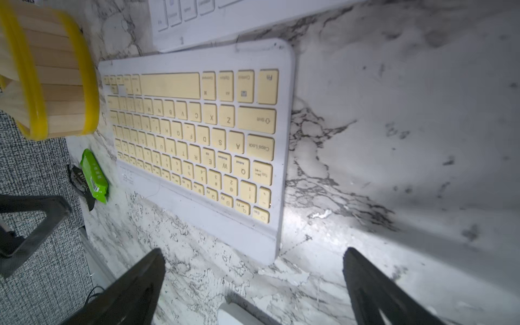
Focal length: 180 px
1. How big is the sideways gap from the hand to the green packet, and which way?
Left: 0.263 metres
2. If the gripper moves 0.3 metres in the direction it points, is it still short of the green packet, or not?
No
